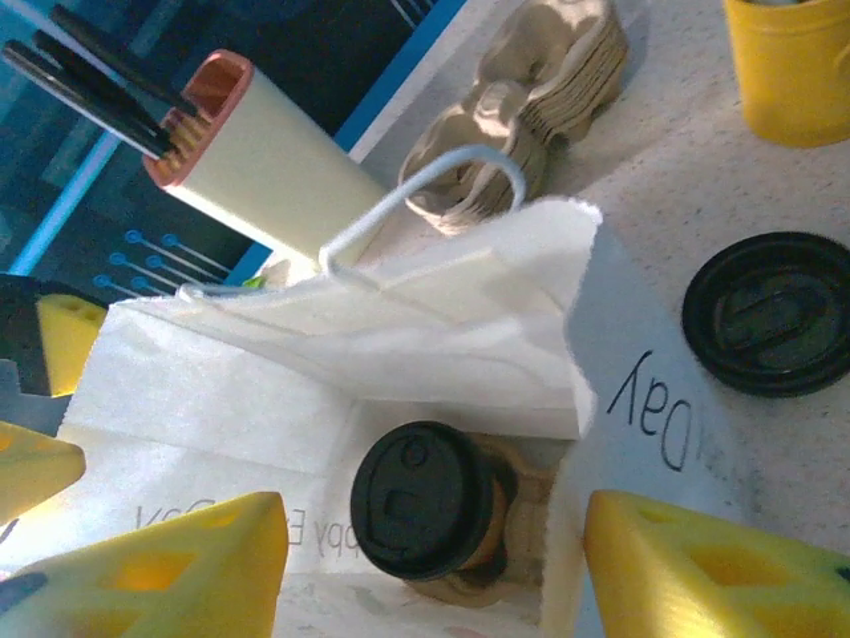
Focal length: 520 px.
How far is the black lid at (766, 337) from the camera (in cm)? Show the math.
True size ~ 9.1 cm
Opposite edges: (766, 234), (766, 395)
Size in the image = 395 - 234 = 161 px
Depth = focal length * true size / size in the image = 520 * 9.1 / 161 = 29.4 cm
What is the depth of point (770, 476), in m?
0.286
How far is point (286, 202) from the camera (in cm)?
49.5
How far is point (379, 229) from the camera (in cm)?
57.3
